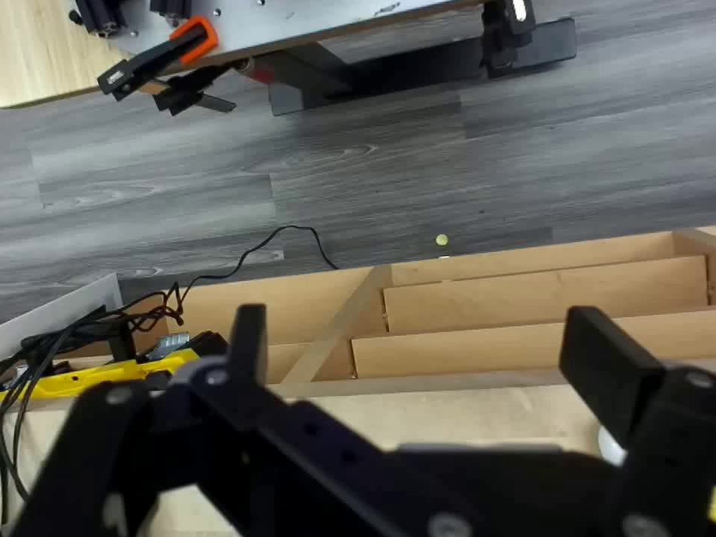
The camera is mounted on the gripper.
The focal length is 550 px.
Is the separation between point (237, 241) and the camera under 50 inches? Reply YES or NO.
NO.

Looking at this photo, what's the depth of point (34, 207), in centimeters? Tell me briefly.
Relative to the camera, point (34, 207) sits at a depth of 162.3 centimeters.

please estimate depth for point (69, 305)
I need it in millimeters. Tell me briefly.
Seen from the camera, point (69, 305) lies at a depth of 1251 millimeters.

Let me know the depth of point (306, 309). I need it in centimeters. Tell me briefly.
The distance between the lens and point (306, 309) is 130.6 centimeters.

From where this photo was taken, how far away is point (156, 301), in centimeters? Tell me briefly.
Along the camera's viewing axis, point (156, 301) is 93.2 centimeters out.

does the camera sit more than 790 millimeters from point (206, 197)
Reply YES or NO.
YES.

